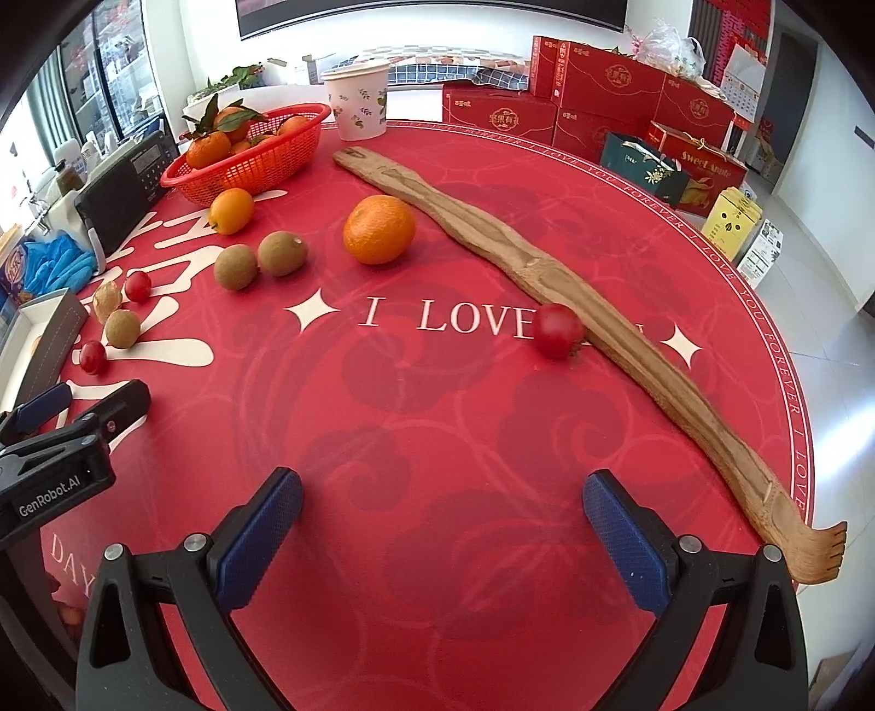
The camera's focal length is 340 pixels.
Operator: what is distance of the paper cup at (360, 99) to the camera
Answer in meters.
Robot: Estimated at 0.237 m.
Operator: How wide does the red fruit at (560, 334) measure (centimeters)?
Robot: 2.2 cm or so.
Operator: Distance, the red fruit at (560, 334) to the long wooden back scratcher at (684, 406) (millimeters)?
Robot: The distance is about 65 mm.
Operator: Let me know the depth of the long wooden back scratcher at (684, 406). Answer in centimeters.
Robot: Looks like 11.6 cm.
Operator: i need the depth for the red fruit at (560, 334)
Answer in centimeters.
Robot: That's 12.6 cm.
